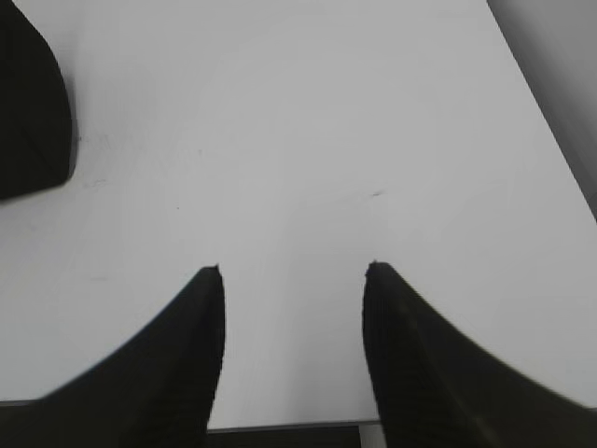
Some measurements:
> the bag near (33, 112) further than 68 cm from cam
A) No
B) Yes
A
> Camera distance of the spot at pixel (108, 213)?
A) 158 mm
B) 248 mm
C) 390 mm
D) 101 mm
C
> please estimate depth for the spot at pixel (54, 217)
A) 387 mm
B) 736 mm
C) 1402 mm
A
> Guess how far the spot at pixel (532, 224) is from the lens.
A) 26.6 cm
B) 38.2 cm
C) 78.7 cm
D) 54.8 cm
B
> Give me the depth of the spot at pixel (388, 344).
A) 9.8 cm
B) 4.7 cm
A
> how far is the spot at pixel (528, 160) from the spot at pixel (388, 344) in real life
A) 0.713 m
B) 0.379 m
B
